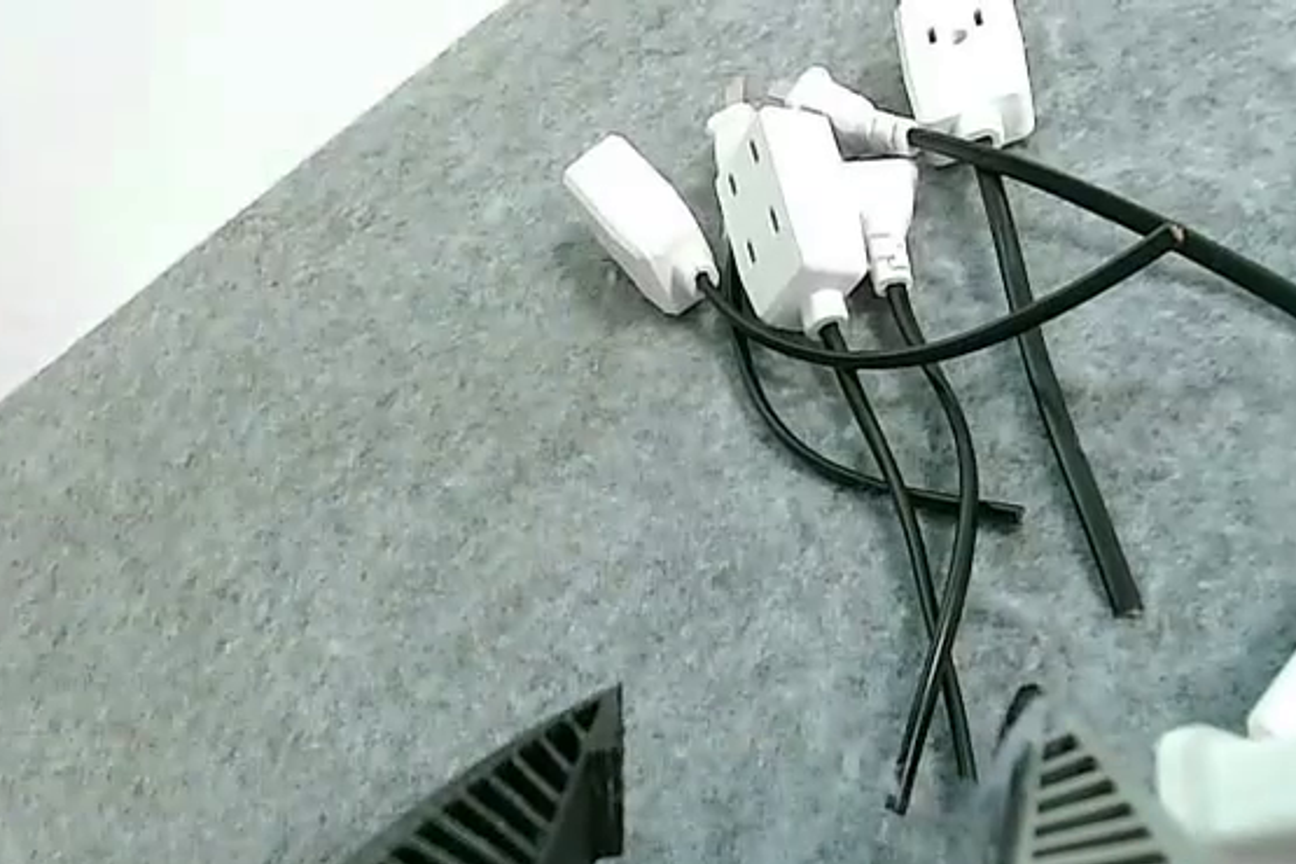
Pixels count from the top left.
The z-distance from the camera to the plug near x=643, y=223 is 25.9 centimetres.
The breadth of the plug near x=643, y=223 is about 2.2 centimetres.
